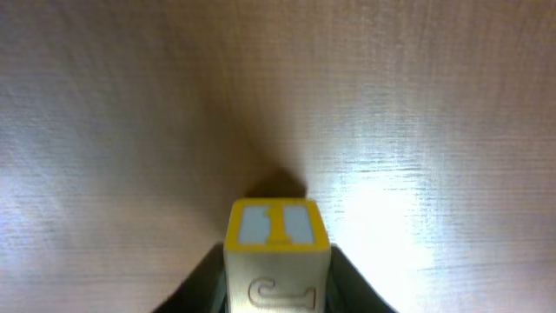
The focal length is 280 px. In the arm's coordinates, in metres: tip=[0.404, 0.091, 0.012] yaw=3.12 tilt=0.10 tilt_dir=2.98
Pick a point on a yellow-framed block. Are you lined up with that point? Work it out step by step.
Yellow-framed block: at (278, 251)
Going straight down, the gripper lands at: (274, 259)
Offset right in the picture ≈ 0.000 m
Offset up in the picture ≈ 0.018 m
Picture right, in the arm's axes = (cos(yaw), sin(yaw)) = (cos(3.12), sin(3.12)) = (-1.000, 0.022)
Picture up, in the arm's axes = (-sin(yaw), cos(yaw)) = (-0.022, -1.000)
Move = offset right × picture right + offset up × picture up = 0.000 × (-1.000, 0.022) + 0.018 × (-0.022, -1.000) = (0.000, -0.018) m
New position = tip + move = (0.404, 0.091) + (0.000, -0.018) = (0.404, 0.073) m
Length of the move = √(0.000² + (-0.018)²) = 0.018 m
Lined up (within 0.02 m)? 0.018 < 0.02, so yes
